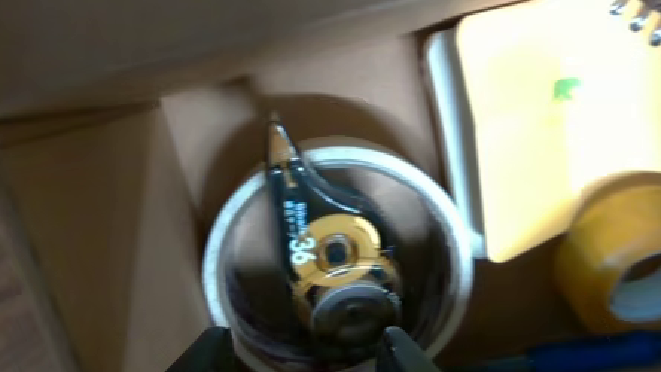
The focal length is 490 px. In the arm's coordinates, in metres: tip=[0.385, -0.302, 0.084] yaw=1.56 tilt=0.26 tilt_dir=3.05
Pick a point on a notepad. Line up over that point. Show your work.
Notepad: at (557, 67)
Going straight down, the gripper lands at: (293, 252)
Gap right in the picture ≈ 0.082 m
Gap up in the picture ≈ 0.059 m
Picture right, in the arm's axes = (cos(yaw), sin(yaw)) = (cos(1.56), sin(1.56)) = (0.011, 1.000)
Picture up, in the arm's axes = (-sin(yaw), cos(yaw)) = (-1.000, 0.011)
Move = gap right × picture right + gap up × picture up = 0.082 × (0.011, 1.000) + 0.059 × (-1.000, 0.011) = (-0.058, 0.083) m
Target = tip + move = (0.385, -0.302) + (-0.058, 0.083) = (0.327, -0.219) m
Distance to move = √((-0.058)² + 0.083²) = 0.101 m
Already lined up (within 0.02 m)? 0.101 ≥ 0.02, so no
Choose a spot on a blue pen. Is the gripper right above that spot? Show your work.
Blue pen: at (643, 347)
Going straight down, the gripper lands at: (293, 252)
Gap right in the picture ≈ 0.119 m
Gap up in the picture ≈ -0.034 m
Picture right, in the arm's axes = (cos(yaw), sin(yaw)) = (cos(1.56), sin(1.56)) = (0.011, 1.000)
Picture up, in the arm's axes = (-sin(yaw), cos(yaw)) = (-1.000, 0.011)
Move = gap right × picture right + gap up × picture up = 0.119 × (0.011, 1.000) + (-0.034) × (-1.000, 0.011) = (0.035, 0.119) m
Target = tip + move = (0.385, -0.302) + (0.035, 0.119) = (0.420, -0.183) m
Distance to move = √(0.035² + 0.119²) = 0.124 m
Lined up (within 0.02 m)? 0.124 ≥ 0.02, so no
